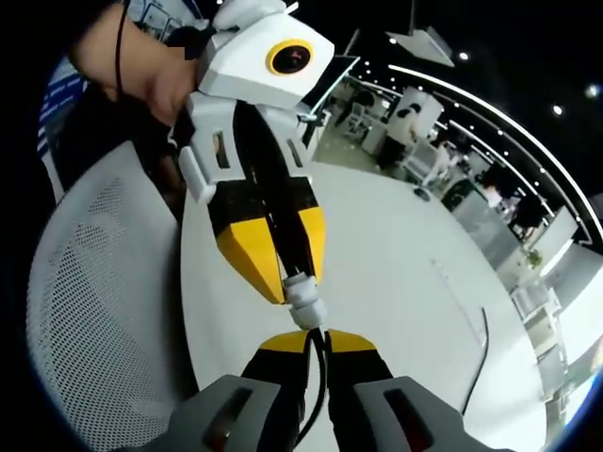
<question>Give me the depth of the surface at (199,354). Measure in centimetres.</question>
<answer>It's roughly 17 centimetres from the lens.</answer>
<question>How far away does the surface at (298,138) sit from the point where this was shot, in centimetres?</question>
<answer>Approximately 14 centimetres.</answer>
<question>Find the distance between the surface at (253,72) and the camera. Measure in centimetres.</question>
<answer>Depth: 9 centimetres.</answer>
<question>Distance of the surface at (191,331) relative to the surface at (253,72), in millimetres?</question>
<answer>Roughly 257 millimetres.</answer>
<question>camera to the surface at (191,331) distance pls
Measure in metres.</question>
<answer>Somewhere near 0.18 metres.</answer>
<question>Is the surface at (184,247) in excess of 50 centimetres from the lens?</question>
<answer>no</answer>
